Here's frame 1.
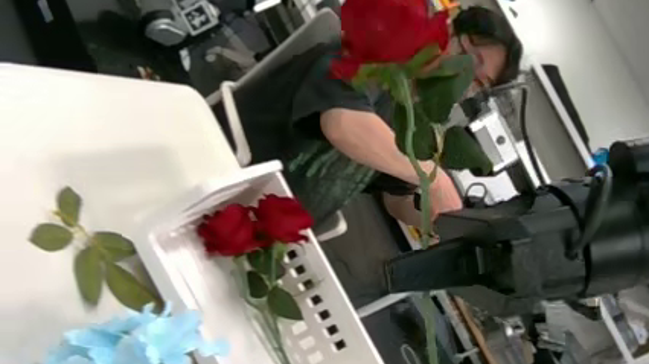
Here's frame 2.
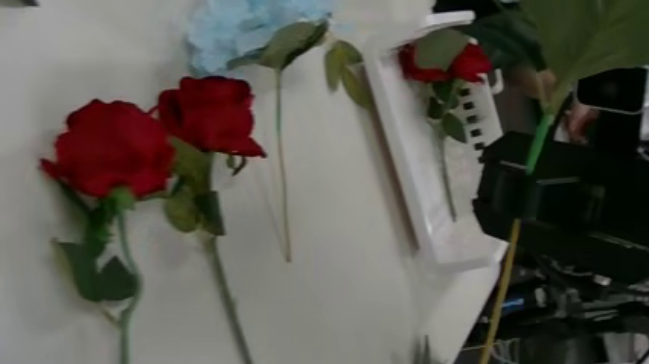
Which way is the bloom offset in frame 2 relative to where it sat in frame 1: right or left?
Left.

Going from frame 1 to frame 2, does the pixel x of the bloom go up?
No.

